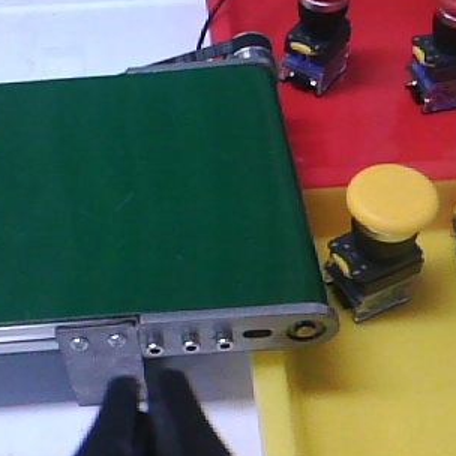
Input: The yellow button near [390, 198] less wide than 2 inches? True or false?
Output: true
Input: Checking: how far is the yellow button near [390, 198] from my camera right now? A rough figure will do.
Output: about 31 centimeters
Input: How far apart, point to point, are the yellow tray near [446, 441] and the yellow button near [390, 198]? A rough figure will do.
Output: about 11 centimeters
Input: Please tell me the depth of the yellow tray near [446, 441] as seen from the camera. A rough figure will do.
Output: about 33 centimeters
